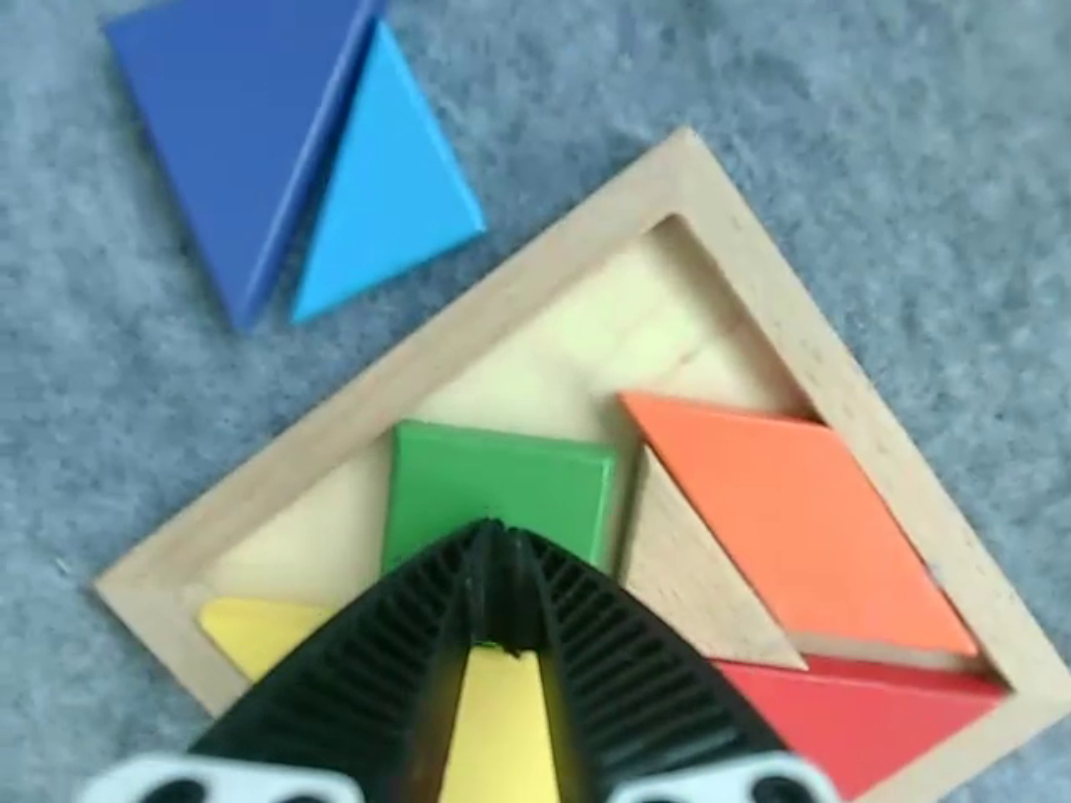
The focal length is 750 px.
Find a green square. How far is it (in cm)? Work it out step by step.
Location: (502, 484)
Endpoints: (388, 496), (614, 508)
Apparent size = sqrt((614 - 388)^2 + (508 - 496)^2) = 226 px
Real size ≈ 3.6 cm
Depth = focal length * real size / apparent size = 750 * 3.6 / 226 = 11.9 cm
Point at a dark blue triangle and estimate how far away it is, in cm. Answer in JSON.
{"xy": [236, 119], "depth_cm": 11.0}
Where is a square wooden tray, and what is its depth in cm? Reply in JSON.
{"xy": [787, 318], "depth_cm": 11.8}
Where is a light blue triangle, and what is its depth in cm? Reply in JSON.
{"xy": [385, 186], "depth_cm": 11.2}
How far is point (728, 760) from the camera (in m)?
0.079
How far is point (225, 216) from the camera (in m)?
0.112
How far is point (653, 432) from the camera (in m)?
0.118
